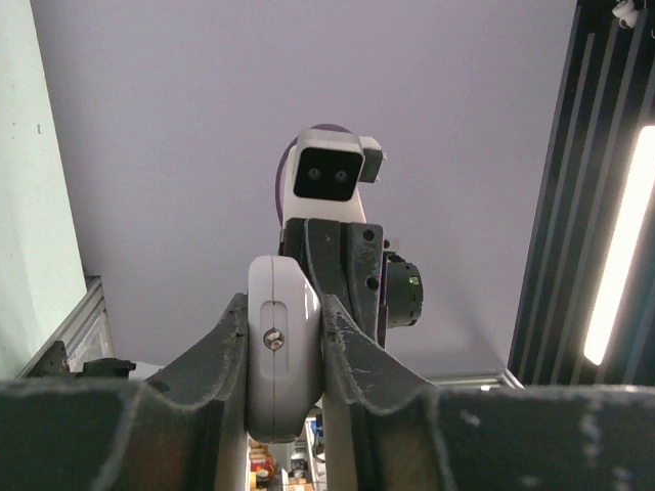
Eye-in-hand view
> Is it pixel [239, 285] or pixel [506, 361] that's farther from the camera? Return JSON.
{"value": "pixel [506, 361]"}
> Compared with pixel [301, 383], is pixel [538, 36] closer to the camera? Return JSON.
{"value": false}
> i need the depth for pixel [176, 90]
Measure in inches. Return JSON.
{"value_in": 30.2}
> Given pixel [559, 311] and pixel [114, 85], return the one closer to the camera. Return JSON.
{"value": "pixel [114, 85]"}
> What's the length of the vector from pixel [176, 90] to pixel [301, 383]? Measure in inches. Return JSON.
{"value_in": 31.5}
> how far pixel [538, 36] from pixel [239, 285]
Measure in inches. Return JSON.
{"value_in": 29.9}
